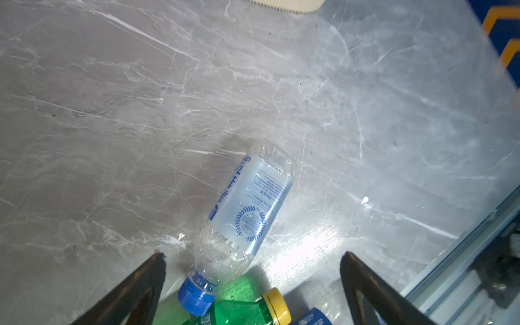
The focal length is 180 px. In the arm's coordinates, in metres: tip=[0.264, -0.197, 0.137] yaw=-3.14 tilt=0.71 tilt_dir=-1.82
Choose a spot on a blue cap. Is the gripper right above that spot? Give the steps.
Blue cap: at (197, 294)
Going straight down, the gripper lands at: (234, 238)
Offset right in the picture ≈ -0.031 m
Offset up in the picture ≈ -0.044 m
Picture right, in the arm's axes = (cos(yaw), sin(yaw)) = (cos(-3.14), sin(-3.14)) = (-1.000, -0.002)
Picture up, in the arm's axes = (-sin(yaw), cos(yaw)) = (0.002, -1.000)
Move = offset right × picture right + offset up × picture up = -0.031 × (-1.000, -0.002) + (-0.044) × (0.002, -1.000) = (0.031, 0.044) m
Goal = tip + move = (0.264, -0.197) + (0.031, 0.044) = (0.295, -0.153) m
Length of the move = √(0.031² + 0.044²) = 0.054 m
Lined up (within 0.02 m)? 0.054 ≥ 0.02, so no
